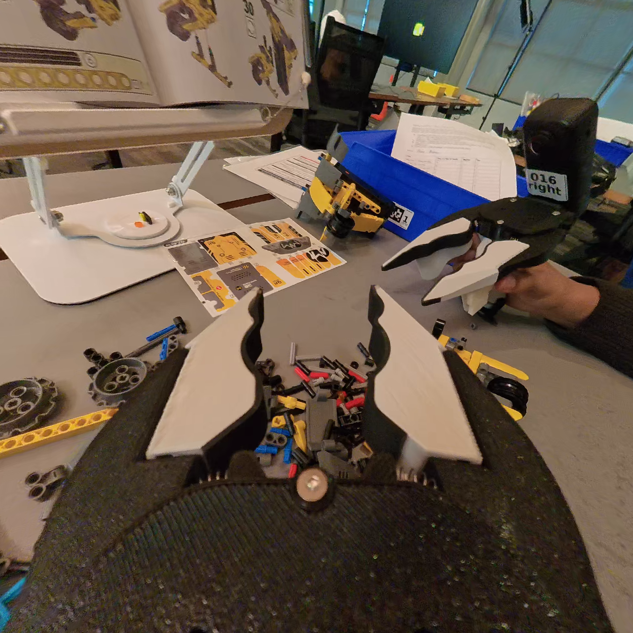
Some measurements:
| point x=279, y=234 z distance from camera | 15 inches |
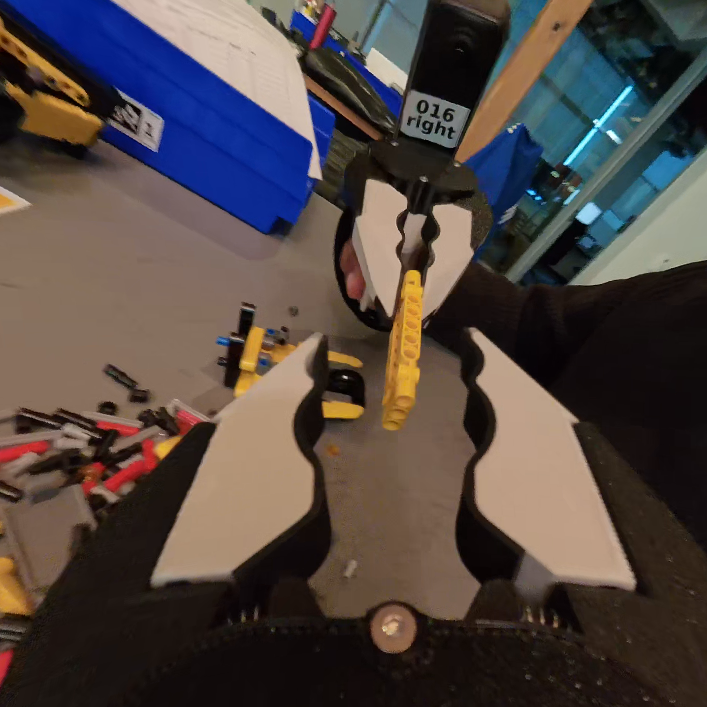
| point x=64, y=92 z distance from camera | 12 inches |
